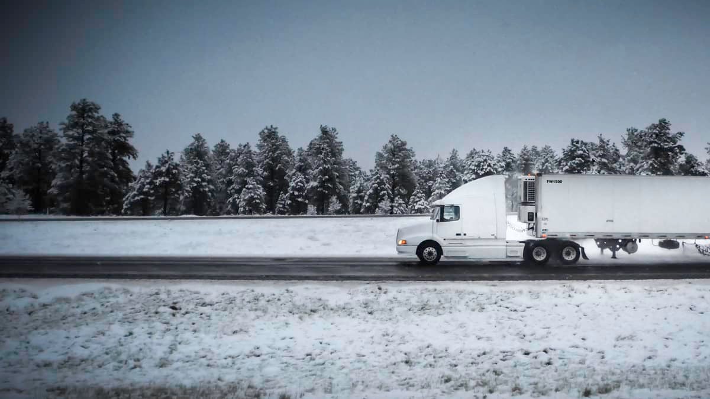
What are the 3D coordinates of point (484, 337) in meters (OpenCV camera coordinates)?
(3.13, 3.34, 9.98)

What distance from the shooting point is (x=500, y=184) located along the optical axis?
58.1ft

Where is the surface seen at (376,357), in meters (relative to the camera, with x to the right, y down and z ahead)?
(0.47, 3.45, 8.97)

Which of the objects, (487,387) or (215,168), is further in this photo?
(215,168)

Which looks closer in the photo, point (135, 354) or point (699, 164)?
point (135, 354)

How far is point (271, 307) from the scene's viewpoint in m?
11.6

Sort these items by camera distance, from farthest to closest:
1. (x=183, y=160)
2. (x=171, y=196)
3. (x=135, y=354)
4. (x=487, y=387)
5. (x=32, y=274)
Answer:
(x=183, y=160)
(x=171, y=196)
(x=32, y=274)
(x=135, y=354)
(x=487, y=387)

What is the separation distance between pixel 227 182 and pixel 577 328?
63985mm

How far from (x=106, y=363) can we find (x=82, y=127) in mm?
52270

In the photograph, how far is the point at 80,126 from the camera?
166 feet

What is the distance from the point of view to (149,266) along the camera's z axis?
17891 millimetres

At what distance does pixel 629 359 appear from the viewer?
898 cm

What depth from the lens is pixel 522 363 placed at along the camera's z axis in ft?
28.7

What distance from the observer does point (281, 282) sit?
14227 mm

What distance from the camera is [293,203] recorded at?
2363 inches

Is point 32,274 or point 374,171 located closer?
point 32,274

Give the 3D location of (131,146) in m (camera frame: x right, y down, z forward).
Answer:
(-31.30, -7.44, 57.56)

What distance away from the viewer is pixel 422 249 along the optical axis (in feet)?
59.6

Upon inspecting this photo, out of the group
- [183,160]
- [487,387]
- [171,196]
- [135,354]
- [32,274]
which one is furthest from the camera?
[183,160]

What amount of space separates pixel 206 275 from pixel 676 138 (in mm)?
62731

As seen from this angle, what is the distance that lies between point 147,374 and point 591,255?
66.5 feet

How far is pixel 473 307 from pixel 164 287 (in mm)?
9538

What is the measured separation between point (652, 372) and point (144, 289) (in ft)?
44.2
